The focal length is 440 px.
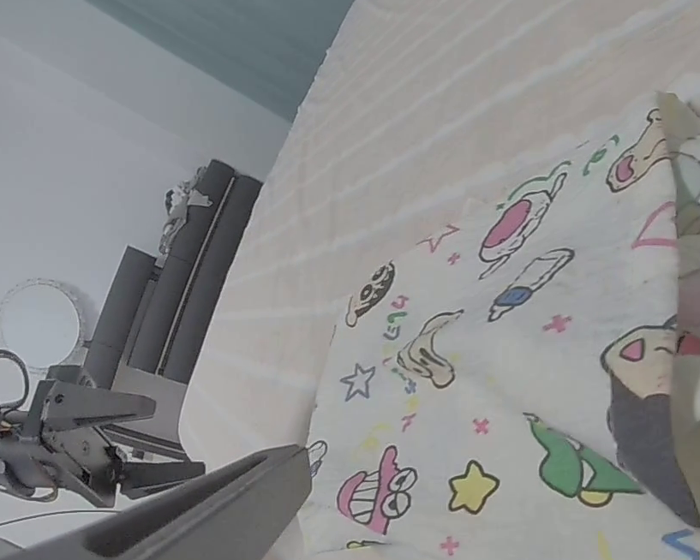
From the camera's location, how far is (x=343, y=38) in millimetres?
1201

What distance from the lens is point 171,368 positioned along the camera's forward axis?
2.326m

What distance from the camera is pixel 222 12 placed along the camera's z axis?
2045mm

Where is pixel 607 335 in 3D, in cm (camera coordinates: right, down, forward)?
(7.2, 1.7, 11.1)

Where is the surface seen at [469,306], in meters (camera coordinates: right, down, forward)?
(0.050, 0.012, 0.184)

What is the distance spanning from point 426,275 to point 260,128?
2.716 meters

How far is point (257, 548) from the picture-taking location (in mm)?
86

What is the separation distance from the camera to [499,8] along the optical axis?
15.31 inches

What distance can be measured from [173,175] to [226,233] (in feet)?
1.693

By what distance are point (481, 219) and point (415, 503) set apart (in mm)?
141

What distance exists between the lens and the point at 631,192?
131mm

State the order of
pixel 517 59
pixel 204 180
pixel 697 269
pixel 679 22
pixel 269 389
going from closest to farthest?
pixel 697 269 → pixel 679 22 → pixel 517 59 → pixel 269 389 → pixel 204 180

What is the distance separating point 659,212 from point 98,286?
2.821 metres

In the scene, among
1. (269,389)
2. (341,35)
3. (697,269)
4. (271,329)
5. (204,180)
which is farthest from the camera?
(204,180)

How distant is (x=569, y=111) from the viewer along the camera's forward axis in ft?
0.783

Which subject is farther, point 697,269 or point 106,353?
point 106,353

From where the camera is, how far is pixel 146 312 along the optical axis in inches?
92.83

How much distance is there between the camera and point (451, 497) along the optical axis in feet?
0.560

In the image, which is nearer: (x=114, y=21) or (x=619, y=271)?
(x=619, y=271)

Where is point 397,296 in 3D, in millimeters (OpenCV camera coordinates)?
(25, 9, 244)

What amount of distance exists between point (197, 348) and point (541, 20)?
2341 millimetres

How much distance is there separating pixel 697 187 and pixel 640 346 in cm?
6.1

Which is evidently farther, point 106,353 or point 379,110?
point 106,353
